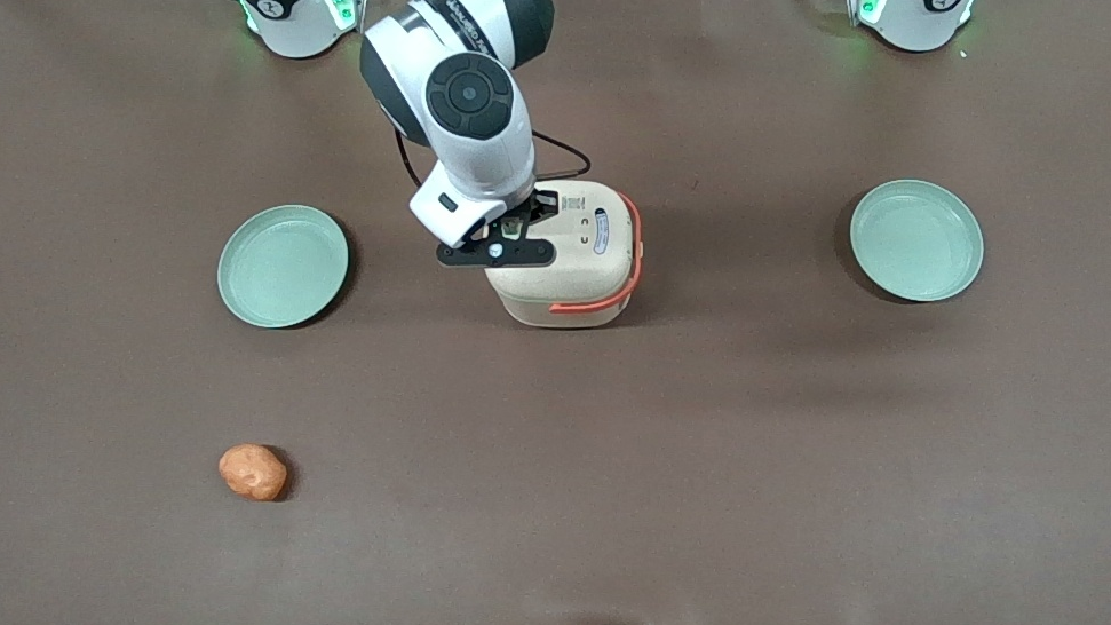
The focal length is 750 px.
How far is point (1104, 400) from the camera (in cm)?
106.6
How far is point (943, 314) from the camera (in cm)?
111.5
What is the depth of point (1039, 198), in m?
1.18
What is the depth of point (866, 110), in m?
1.24
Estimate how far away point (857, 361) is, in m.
1.09
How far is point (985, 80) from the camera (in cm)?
125.4
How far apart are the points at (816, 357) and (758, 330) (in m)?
0.09
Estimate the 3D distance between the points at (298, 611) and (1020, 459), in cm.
99.1
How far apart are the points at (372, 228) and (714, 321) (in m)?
0.55
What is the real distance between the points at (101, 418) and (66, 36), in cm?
70.8
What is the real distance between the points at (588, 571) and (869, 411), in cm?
44.8
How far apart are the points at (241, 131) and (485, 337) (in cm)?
55.4
